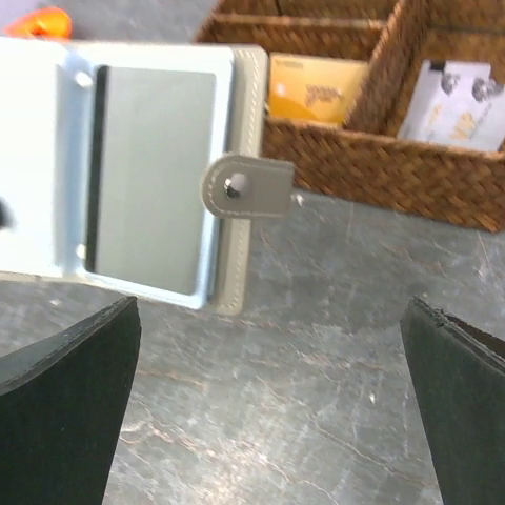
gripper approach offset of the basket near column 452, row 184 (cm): 12.6
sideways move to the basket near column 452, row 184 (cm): right: 11.0
